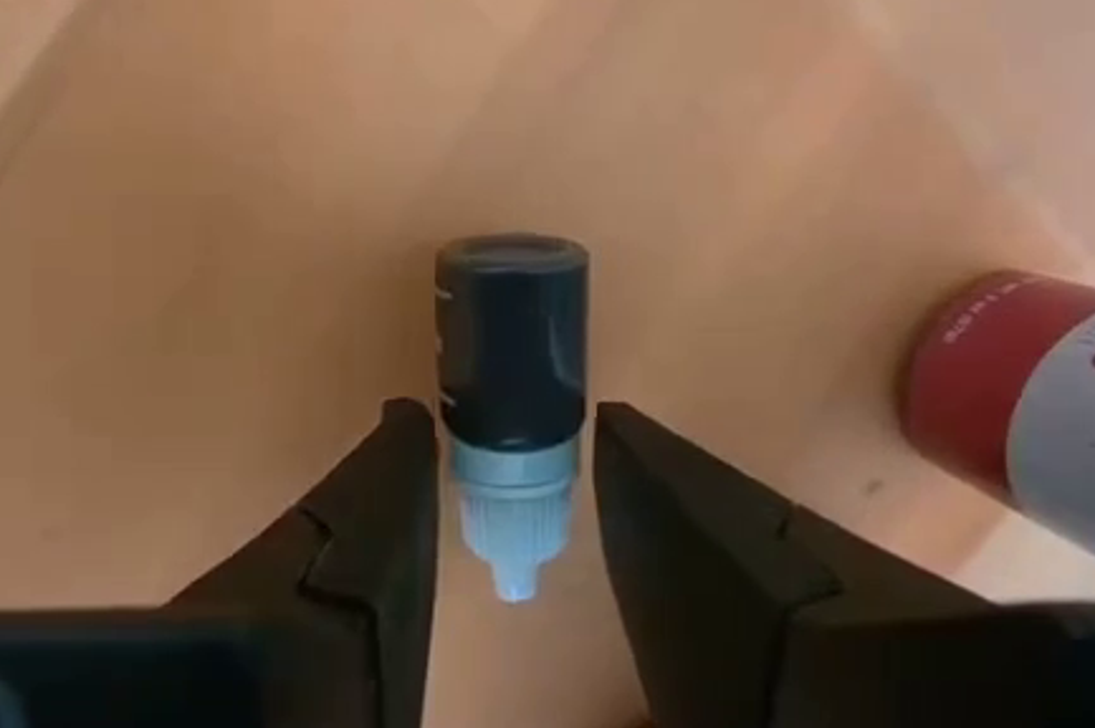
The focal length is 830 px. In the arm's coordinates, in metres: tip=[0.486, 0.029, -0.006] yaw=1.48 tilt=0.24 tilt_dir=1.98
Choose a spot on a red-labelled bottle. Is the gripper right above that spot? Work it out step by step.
Red-labelled bottle: at (1093, 410)
Going straight down, the gripper lands at: (518, 431)
Gap right in the image ≈ 0.070 m
Gap up in the image ≈ 0.005 m
Image right, in the arm's axes = (cos(yaw), sin(yaw)) = (cos(1.48), sin(1.48)) = (0.091, 0.996)
Image up, in the arm's axes = (-sin(yaw), cos(yaw)) = (-0.996, 0.091)
Move = gap right · image right + gap up · image up = 0.070 · (0.091, 0.996) + 0.005 · (-0.996, 0.091) = (0.001, 0.070) m
New position = tip + move = (0.486, 0.029) + (0.001, 0.070) = (0.487, 0.099) m
Distance to move = √(0.001² + 0.070²) = 0.070 m
Lined up (within 0.02 m)? 0.070 ≥ 0.02, so no
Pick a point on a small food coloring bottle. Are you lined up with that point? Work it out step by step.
Small food coloring bottle: at (512, 418)
Going straight down, the gripper lands at: (518, 431)
Gap right in the image ≈ -0.005 m
Gap up in the image ≈ 0.008 m
Image right, in the arm's axes = (cos(yaw), sin(yaw)) = (cos(1.48), sin(1.48)) = (0.091, 0.996)
Image up, in the arm's axes = (-sin(yaw), cos(yaw)) = (-0.996, 0.091)
Move = gap right · image right + gap up · image up = -0.005 · (0.091, 0.996) + 0.008 · (-0.996, 0.091) = (-0.008, -0.004) m
New position = tip + move = (0.486, 0.029) + (-0.008, -0.004) = (0.478, 0.025) m
Distance to move = √((-0.008)² + (-0.004)²) = 0.009 m
Lined up (within 0.02 m)? 0.009 < 0.02, so yes
